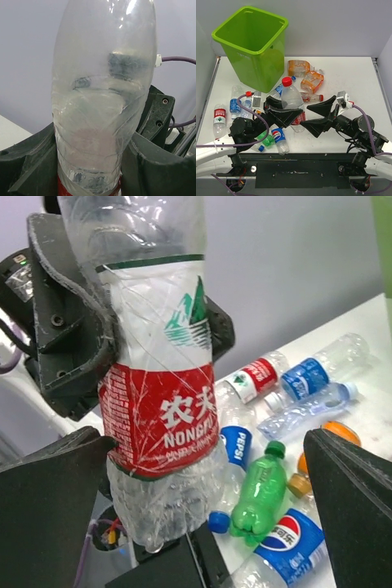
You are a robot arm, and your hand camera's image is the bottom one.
How far is the held bottle near (x=158, y=417) from the end of the gripper fingers?
2.5 cm
